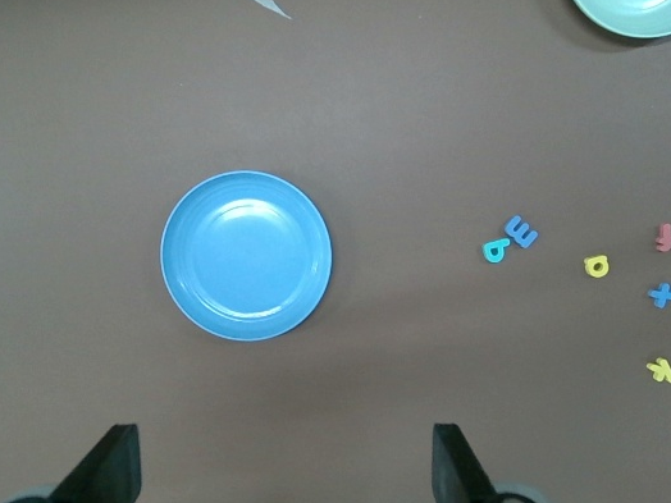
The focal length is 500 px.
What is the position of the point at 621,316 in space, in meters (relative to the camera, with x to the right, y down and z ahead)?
(0.347, 0.079, 0.611)

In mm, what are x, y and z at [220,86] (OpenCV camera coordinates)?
(-134, -193, 572)

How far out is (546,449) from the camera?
2.057ft

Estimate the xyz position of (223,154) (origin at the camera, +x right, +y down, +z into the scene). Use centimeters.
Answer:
(-13.2, -11.5, 58.0)

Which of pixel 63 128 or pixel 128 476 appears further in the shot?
pixel 63 128

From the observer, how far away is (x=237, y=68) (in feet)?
1.870

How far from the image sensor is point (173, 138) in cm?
57.7

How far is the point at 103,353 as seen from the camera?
602 mm

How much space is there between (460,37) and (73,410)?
0.651m

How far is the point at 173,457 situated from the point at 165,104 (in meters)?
0.435

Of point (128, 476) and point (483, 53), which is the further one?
point (483, 53)

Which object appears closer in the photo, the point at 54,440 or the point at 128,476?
the point at 128,476

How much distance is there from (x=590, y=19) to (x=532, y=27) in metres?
0.068

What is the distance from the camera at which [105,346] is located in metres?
0.602

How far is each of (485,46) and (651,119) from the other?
0.212m

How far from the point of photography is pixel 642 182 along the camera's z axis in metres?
0.594

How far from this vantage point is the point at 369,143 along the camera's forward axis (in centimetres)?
58.2

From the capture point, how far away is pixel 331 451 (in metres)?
0.621

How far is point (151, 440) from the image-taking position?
0.616 m

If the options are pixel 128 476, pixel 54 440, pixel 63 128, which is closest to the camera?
pixel 128 476

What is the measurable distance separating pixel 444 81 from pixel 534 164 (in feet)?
0.472

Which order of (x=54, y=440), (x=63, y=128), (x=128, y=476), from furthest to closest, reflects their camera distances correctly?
(x=54, y=440), (x=63, y=128), (x=128, y=476)

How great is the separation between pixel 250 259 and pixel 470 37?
362 millimetres
